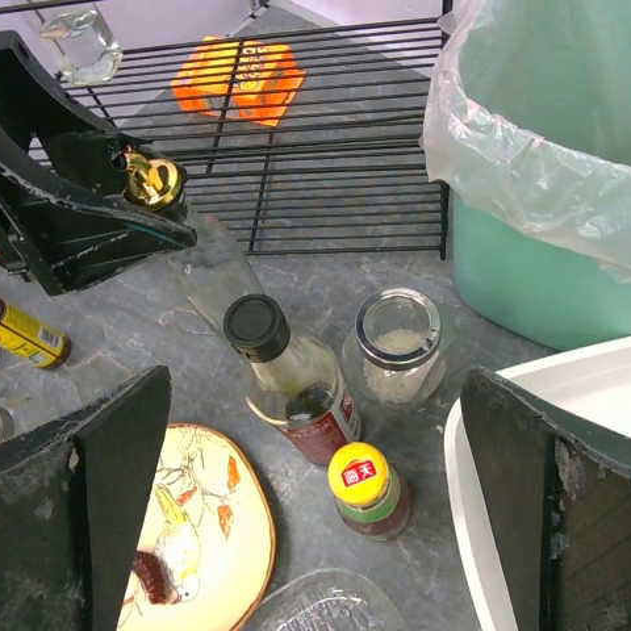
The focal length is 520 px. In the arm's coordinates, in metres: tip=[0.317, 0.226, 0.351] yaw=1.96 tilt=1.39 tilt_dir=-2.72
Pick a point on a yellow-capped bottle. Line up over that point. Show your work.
Yellow-capped bottle: at (362, 483)
Where the gripper would land: (360, 479)
Offset right in the picture ~ 0.000 m
Offset up in the picture ~ -0.002 m
Picture right, in the arm's axes = (cos(yaw), sin(yaw)) = (cos(1.96), sin(1.96)) = (-0.379, 0.925)
Picture up, in the arm's axes = (-sin(yaw), cos(yaw)) = (-0.925, -0.379)
Move = offset right * picture right + offset up * picture up = 0.000 * (-0.379, 0.925) + (-0.002) * (-0.925, -0.379) = (0.002, 0.001) m
Goal = tip + move = (0.317, 0.226) + (0.002, 0.001) = (0.319, 0.227) m
Length of the move = sqrt(0.002**2 + 0.001**2) = 0.002 m
Lined up before the move (within 0.02 m)? 0.002 < 0.02, so yes
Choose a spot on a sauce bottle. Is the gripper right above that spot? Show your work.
Sauce bottle: at (284, 381)
Where the gripper would land: (360, 479)
Offset right in the picture ~ -0.040 m
Offset up in the picture ~ 0.054 m
Picture right, in the arm's axes = (cos(yaw), sin(yaw)) = (cos(1.96), sin(1.96)) = (-0.379, 0.925)
Picture up, in the arm's axes = (-sin(yaw), cos(yaw)) = (-0.925, -0.379)
Move = offset right * picture right + offset up * picture up = -0.040 * (-0.379, 0.925) + 0.054 * (-0.925, -0.379) = (-0.035, -0.057) m
Goal = tip + move = (0.317, 0.226) + (-0.035, -0.057) = (0.282, 0.169) m
Length of the move = sqrt((-0.035)**2 + (-0.057)**2) = 0.067 m
Lined up (within 0.02 m)? 0.067 >= 0.02, so no
